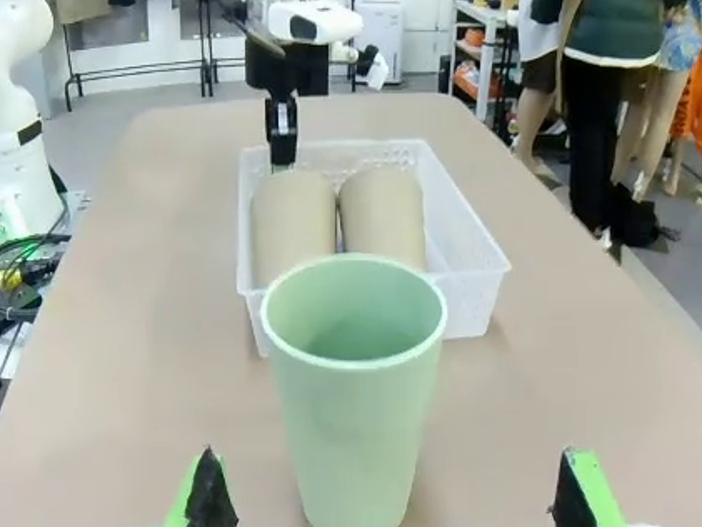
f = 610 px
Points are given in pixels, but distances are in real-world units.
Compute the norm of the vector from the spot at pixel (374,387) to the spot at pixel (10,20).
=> 825 mm
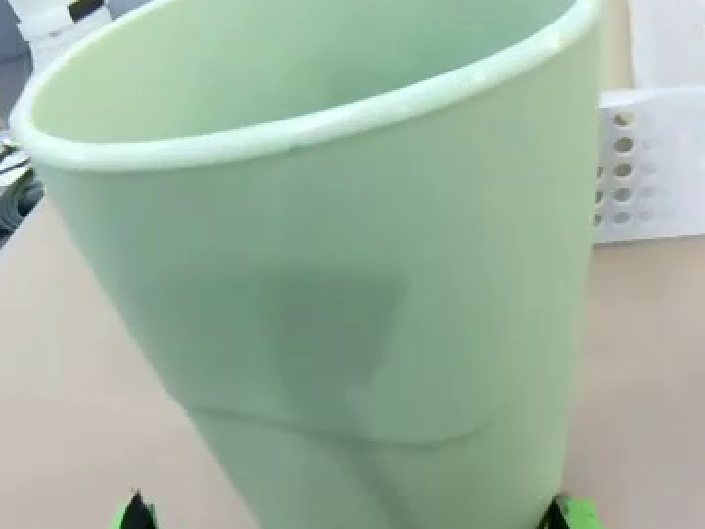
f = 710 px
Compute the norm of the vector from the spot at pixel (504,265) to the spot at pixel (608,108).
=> 186 mm
